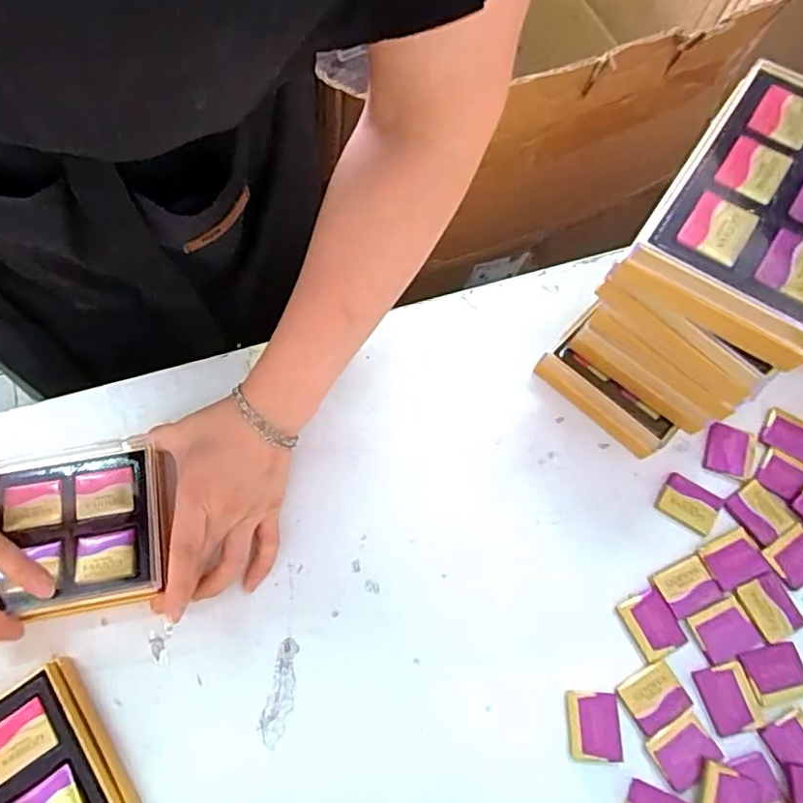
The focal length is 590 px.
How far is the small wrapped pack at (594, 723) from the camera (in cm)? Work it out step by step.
Endpoints: (594, 692), (594, 762)
True size ≈ 4.5 cm
Apparent size = 762 − 692 = 70 px
Distance from the camera = focal length × true size / apparent size = 590 × 4.5 / 70 = 37.9 cm
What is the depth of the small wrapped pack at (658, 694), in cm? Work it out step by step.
Endpoints: (637, 672), (672, 721)
True size ≈ 3.9 cm
Apparent size = √((672 − 637)² + (721 − 672)²) = 60 px
Distance from the camera = focal length × true size / apparent size = 590 × 3.9 / 60 = 38.4 cm
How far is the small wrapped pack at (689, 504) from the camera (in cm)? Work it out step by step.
Endpoints: (661, 487), (716, 520)
True size ≈ 4.7 cm
Apparent size = √((716 − 661)² + (520 − 487)²) = 64 px
Distance from the camera = focal length × true size / apparent size = 590 × 4.7 / 64 = 43.3 cm
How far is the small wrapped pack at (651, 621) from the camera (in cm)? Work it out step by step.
Endpoints: (634, 594), (669, 653)
True size ≈ 4.6 cm
Apparent size = √((669 − 634)² + (653 − 594)²) = 69 px
Distance from the camera = focal length × true size / apparent size = 590 × 4.6 / 69 = 39.3 cm
